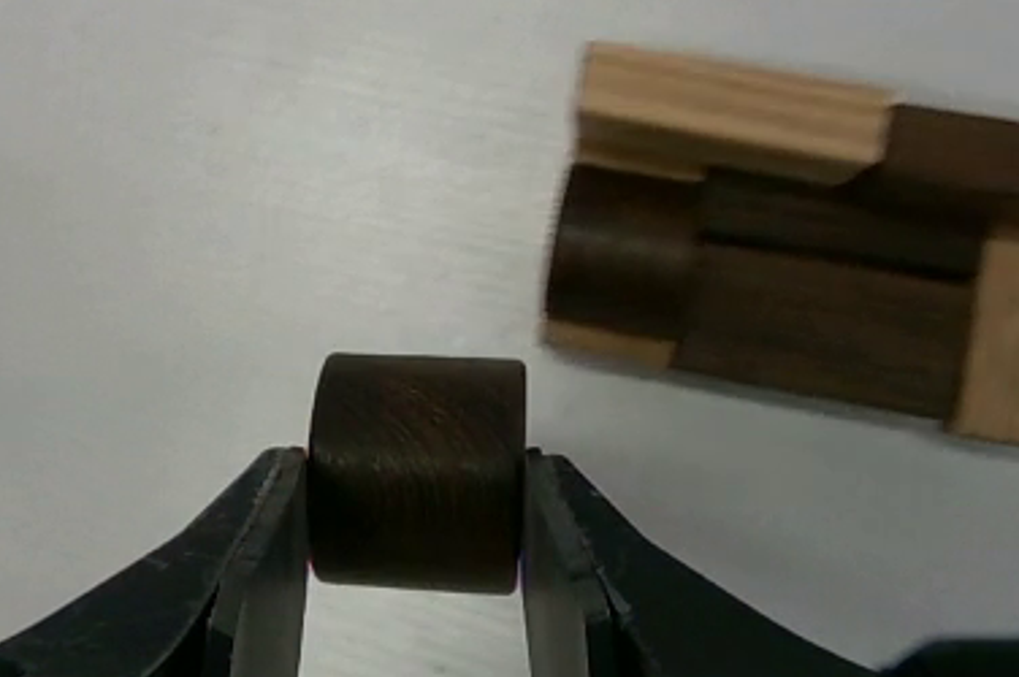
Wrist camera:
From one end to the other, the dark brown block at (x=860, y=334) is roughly 5.6 cm.
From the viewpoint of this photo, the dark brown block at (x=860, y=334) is 22.8 cm away.
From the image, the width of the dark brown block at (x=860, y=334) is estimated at 2.9 cm.
